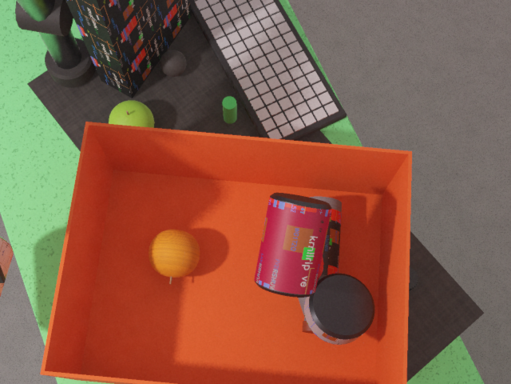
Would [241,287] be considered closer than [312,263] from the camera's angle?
No

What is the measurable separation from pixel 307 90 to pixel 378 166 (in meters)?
0.20

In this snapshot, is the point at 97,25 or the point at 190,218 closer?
the point at 97,25

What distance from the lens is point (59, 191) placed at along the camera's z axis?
98.2 centimetres

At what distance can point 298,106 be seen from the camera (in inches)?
39.74

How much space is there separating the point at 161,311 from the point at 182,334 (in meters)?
0.04

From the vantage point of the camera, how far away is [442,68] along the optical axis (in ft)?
6.70

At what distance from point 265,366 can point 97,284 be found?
257 mm

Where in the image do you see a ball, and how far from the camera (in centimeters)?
(172, 63), 100.5 centimeters

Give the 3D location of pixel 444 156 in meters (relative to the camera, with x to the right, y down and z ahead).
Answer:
(0.544, -0.102, 1.958)

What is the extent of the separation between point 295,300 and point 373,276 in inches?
4.53

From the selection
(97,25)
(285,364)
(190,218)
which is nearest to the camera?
(97,25)

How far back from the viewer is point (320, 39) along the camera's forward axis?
6.777 feet

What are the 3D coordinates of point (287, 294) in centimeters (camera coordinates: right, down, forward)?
(3.7, 11.7, 77.4)

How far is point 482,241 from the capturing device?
1884 mm

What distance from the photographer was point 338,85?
6.630 feet

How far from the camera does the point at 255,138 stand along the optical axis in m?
0.83

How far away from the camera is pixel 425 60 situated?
2050 mm
